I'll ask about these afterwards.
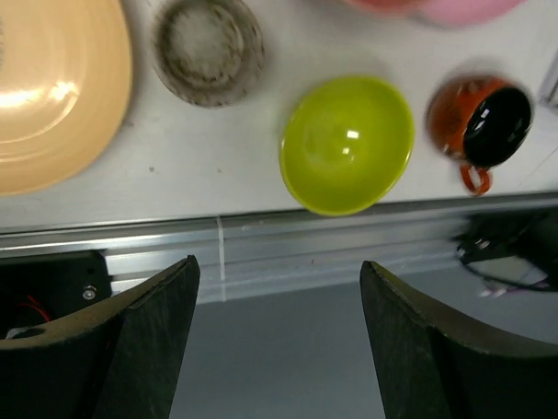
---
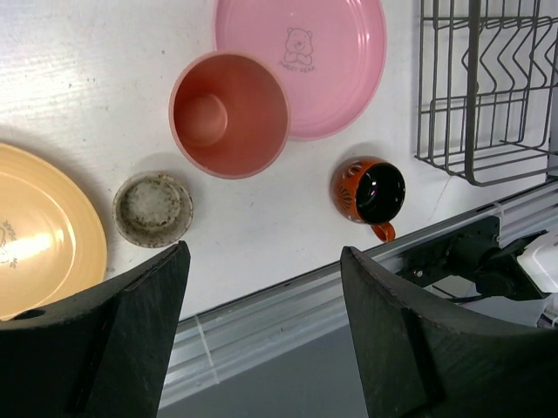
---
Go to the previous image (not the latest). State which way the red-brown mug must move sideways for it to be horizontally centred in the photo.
left
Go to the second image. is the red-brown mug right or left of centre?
right
